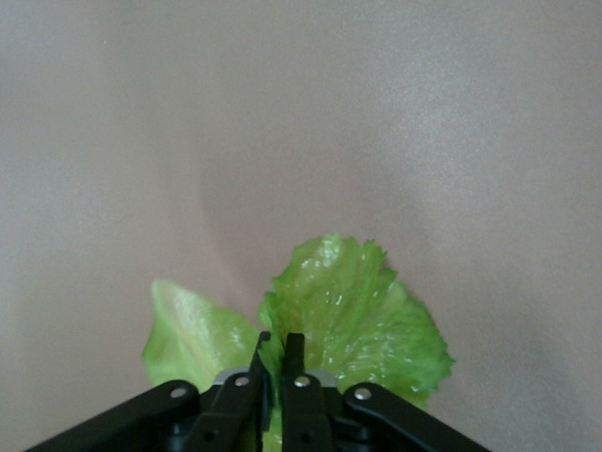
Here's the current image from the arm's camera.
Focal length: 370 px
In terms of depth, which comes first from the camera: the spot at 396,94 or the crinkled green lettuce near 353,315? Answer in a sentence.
Out of the spot at 396,94 and the crinkled green lettuce near 353,315, closest to the camera is the crinkled green lettuce near 353,315.

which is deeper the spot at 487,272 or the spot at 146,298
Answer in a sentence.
Between the spot at 487,272 and the spot at 146,298, the one lying at greater depth is the spot at 146,298.

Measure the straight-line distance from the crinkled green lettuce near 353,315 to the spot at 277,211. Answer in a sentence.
The distance separating the crinkled green lettuce near 353,315 and the spot at 277,211 is roughly 81 mm.

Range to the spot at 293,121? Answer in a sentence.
The z-distance from the camera to the spot at 293,121 is 214 mm.

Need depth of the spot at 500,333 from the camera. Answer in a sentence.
The spot at 500,333 lies at roughly 175 mm from the camera.

